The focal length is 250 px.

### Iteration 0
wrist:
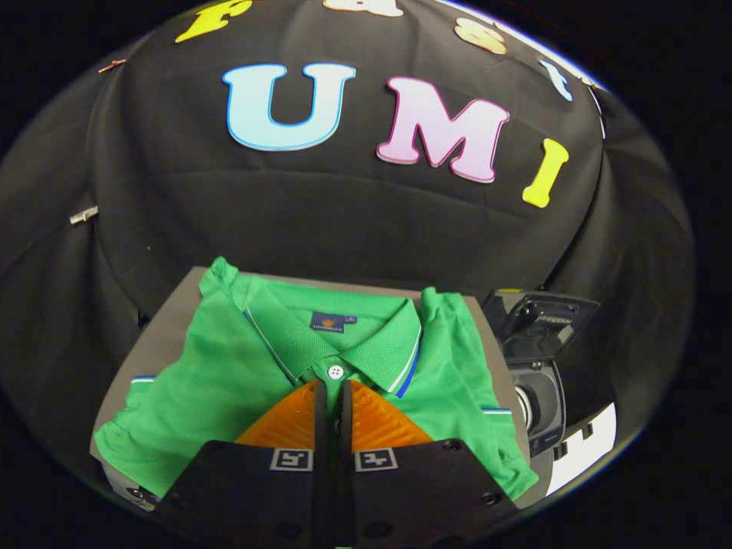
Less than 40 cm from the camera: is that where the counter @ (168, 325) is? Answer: yes
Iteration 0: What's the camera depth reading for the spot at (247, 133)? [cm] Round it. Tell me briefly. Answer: The spot at (247, 133) sits 46 cm from the camera.
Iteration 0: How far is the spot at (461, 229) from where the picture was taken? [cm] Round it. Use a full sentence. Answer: From where the picture was taken, the spot at (461, 229) is about 74 cm away.

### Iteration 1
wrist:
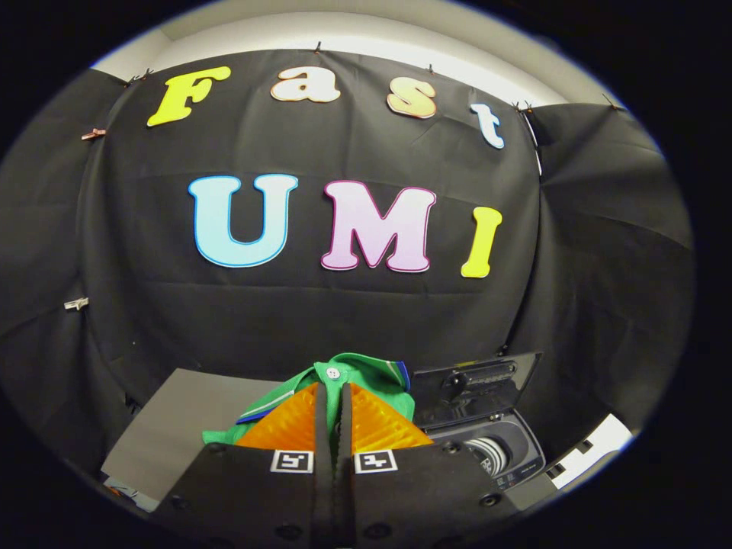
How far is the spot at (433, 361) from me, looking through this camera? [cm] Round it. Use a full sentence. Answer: The estimated depth of the spot at (433, 361) from the camera is 92 cm.
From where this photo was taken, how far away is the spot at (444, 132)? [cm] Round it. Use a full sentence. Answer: The range from the camera to the spot at (444, 132) is 72 cm.

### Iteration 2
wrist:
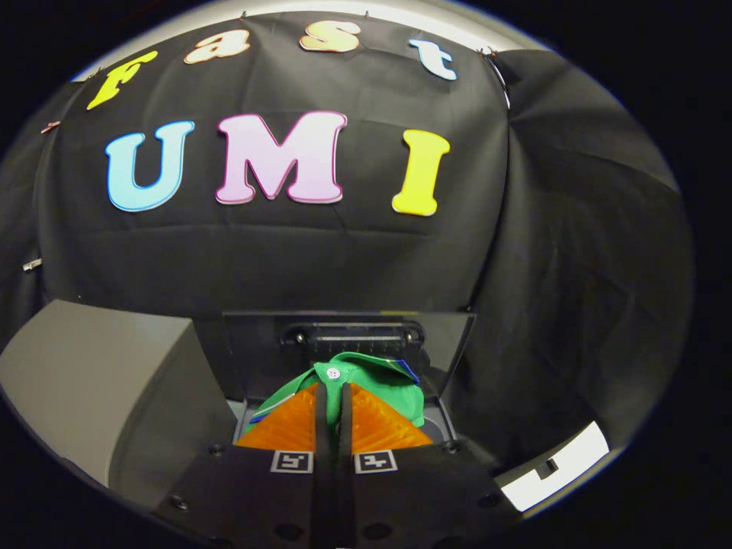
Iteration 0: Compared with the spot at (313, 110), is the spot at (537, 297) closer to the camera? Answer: yes

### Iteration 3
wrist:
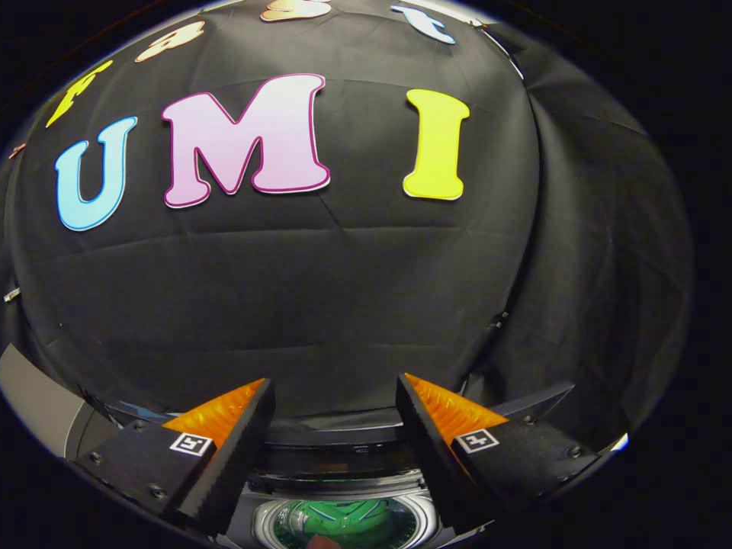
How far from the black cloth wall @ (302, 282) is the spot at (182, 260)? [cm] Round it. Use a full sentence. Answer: The estimated distance from the black cloth wall @ (302, 282) to the spot at (182, 260) is 29 cm.
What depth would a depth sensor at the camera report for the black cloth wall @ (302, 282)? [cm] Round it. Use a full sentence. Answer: Measured from the camera, the black cloth wall @ (302, 282) is 54 cm away.
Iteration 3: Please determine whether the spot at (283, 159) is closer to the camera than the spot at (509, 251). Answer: yes
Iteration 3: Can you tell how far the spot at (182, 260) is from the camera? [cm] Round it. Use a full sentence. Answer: As far as I can tell, the spot at (182, 260) is 44 cm from the camera.
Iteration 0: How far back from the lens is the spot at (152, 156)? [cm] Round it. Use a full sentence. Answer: From the lens, the spot at (152, 156) is about 39 cm away.
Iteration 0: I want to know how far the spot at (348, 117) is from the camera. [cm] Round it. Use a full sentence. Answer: Along the camera's viewing axis, the spot at (348, 117) is 49 cm out.
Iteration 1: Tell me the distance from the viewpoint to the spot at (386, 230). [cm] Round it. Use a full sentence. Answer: Along the camera's viewing axis, the spot at (386, 230) is 75 cm out.
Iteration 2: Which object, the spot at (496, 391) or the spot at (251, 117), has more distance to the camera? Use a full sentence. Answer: Looking at the spot at (496, 391) and the spot at (251, 117), the one further back is the spot at (496, 391).
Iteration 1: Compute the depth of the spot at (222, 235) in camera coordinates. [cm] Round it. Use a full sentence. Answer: The spot at (222, 235) lies at roughly 61 cm from the camera.
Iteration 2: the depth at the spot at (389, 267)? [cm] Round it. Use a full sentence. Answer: The camera is separated from the spot at (389, 267) by 78 cm.
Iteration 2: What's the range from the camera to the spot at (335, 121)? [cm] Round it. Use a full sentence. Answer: The distance from the camera to the spot at (335, 121) is 55 cm.
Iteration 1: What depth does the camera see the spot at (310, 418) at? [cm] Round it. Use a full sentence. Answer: The camera is separated from the spot at (310, 418) by 9 cm.
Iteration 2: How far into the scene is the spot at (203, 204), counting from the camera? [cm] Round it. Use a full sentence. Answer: The camera is separated from the spot at (203, 204) by 56 cm.
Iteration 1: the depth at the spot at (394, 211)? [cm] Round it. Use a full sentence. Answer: Along the camera's viewing axis, the spot at (394, 211) is 74 cm out.
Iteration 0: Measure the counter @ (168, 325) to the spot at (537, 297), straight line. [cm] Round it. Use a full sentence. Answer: The estimated distance from the spot at (537, 297) to the counter @ (168, 325) is 54 cm.
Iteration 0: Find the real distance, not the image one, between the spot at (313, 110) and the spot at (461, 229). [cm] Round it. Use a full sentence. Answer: distance from the spot at (313, 110) to the spot at (461, 229) is roughly 59 cm
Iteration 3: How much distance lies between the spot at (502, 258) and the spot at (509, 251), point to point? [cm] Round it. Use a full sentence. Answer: The straight-line distance between the spot at (502, 258) and the spot at (509, 251) is 4 cm.
